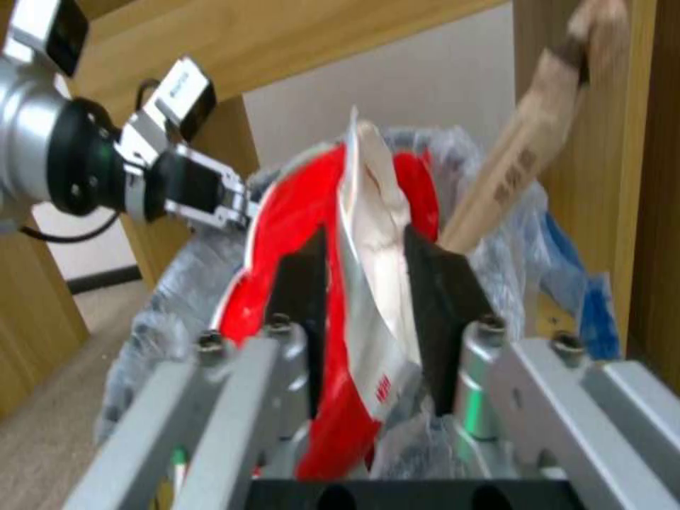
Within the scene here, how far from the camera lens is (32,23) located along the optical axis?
0.217m

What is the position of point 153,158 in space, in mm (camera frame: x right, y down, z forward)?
(-120, -43, 217)

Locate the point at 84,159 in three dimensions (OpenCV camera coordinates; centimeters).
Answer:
(-16.2, -4.2, 21.3)

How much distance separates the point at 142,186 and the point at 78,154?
1.54 inches

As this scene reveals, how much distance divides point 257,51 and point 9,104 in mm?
193

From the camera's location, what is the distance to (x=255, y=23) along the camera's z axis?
0.327 meters

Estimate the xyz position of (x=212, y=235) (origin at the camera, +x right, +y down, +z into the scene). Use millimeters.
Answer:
(-89, -7, 235)

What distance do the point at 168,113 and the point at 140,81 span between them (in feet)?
0.594

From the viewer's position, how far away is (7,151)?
20.3cm

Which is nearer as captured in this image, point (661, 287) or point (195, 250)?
point (195, 250)

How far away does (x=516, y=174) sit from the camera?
0.373ft

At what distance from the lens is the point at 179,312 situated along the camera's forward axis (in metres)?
0.216

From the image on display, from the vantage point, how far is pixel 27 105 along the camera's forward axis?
20.4cm

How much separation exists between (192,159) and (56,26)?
112 millimetres

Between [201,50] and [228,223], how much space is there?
19.1cm

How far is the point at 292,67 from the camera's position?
332 mm

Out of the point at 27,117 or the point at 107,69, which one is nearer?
the point at 27,117

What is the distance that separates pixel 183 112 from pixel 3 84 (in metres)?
0.098

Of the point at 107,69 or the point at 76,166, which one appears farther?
the point at 107,69

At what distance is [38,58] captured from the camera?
221mm

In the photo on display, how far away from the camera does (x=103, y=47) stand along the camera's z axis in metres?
0.363
